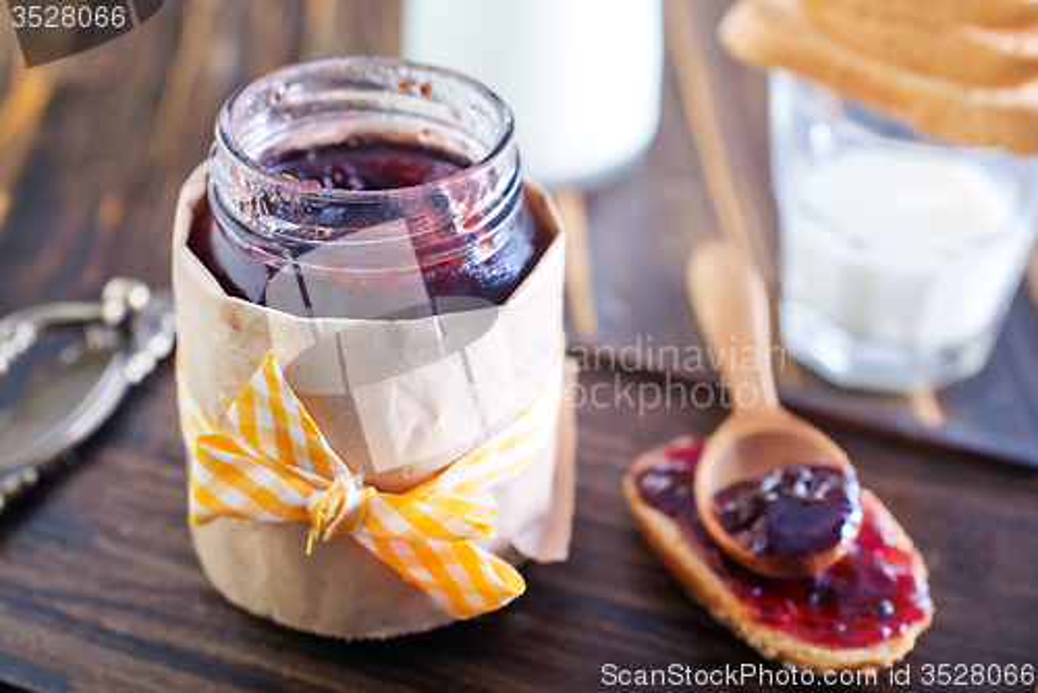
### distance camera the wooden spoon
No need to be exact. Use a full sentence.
In camera coordinates, the wooden spoon has a depth of 406 mm.

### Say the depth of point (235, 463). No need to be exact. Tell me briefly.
The camera sees point (235, 463) at a depth of 327 mm.

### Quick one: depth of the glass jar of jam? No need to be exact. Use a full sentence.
In this image, the depth of the glass jar of jam is roughly 310 mm.

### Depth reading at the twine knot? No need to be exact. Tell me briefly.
The depth of the twine knot is 320 mm.

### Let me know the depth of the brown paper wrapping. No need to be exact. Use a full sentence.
The photo places the brown paper wrapping at a depth of 321 mm.

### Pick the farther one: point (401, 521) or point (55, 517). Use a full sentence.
Between point (401, 521) and point (55, 517), the more distant from the lens is point (55, 517).

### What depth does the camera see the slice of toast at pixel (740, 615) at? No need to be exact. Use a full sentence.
From the lens, the slice of toast at pixel (740, 615) is about 364 mm away.

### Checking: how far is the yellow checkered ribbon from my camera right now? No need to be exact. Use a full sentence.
The distance between the lens and the yellow checkered ribbon is 323 mm.

